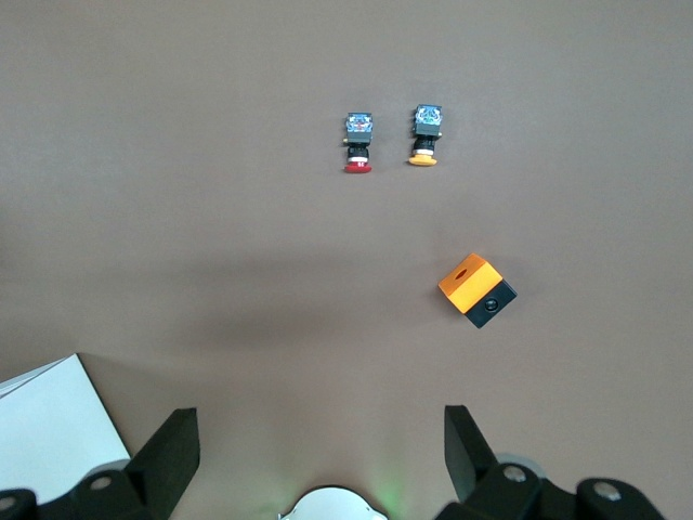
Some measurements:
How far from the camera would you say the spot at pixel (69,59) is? 58.9 cm
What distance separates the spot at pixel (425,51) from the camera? 57.5 cm
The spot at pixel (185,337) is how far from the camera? 66.5 cm
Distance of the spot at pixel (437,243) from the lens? 62.7 cm
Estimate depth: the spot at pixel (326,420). 68.8 cm
